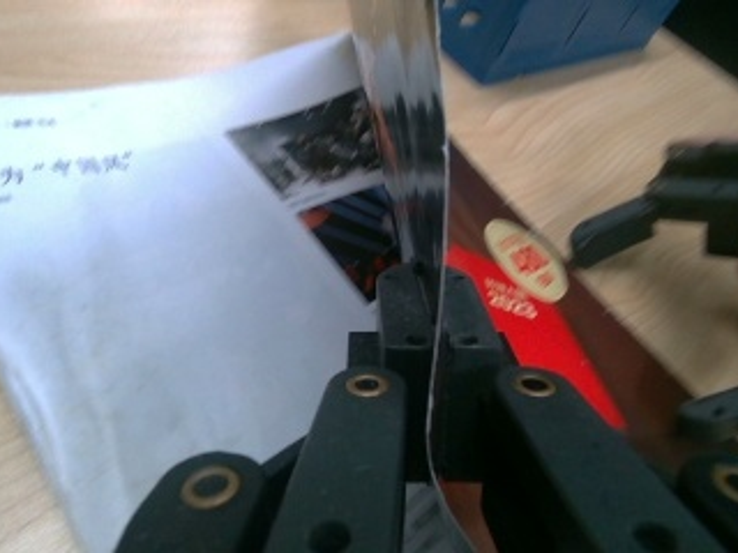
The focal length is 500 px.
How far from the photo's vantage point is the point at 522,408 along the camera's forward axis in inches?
2.60

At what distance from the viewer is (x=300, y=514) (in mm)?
49

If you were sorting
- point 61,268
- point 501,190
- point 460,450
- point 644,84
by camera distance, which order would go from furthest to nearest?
point 644,84 > point 501,190 > point 61,268 > point 460,450

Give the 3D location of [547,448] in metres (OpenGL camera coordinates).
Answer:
(0.021, -0.020, -0.058)

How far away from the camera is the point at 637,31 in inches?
16.50

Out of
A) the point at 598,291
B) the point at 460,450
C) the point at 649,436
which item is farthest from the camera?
the point at 598,291

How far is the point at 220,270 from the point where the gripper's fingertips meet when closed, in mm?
96

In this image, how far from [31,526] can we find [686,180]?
0.27m

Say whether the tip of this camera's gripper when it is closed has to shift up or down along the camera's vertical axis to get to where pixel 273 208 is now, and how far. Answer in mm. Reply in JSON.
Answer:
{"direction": "up", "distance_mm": 36}

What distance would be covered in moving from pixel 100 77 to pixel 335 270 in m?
0.14

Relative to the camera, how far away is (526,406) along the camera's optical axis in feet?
0.22

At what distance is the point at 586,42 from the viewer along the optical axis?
37.4 centimetres

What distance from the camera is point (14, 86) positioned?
0.20 meters

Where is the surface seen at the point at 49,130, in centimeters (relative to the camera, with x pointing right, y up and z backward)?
(-12.7, 5.8, -19.8)

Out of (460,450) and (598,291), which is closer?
(460,450)

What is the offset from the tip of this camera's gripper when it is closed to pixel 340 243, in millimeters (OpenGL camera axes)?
(-21, 21, -89)

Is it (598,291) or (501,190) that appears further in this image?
(501,190)

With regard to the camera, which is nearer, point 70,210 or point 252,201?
point 70,210

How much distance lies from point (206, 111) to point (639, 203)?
0.669ft

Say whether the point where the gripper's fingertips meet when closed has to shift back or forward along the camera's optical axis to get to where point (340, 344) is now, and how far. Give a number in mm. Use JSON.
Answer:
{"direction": "forward", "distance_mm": 64}

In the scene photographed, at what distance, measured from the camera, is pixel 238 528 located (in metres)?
0.05

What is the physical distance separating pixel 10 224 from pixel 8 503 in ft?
0.30

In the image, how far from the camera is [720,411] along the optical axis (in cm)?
17.3

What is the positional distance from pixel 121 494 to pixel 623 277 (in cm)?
23.6

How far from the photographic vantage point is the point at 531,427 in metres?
0.06

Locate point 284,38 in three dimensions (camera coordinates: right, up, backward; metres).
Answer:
(-0.048, 0.138, -0.288)
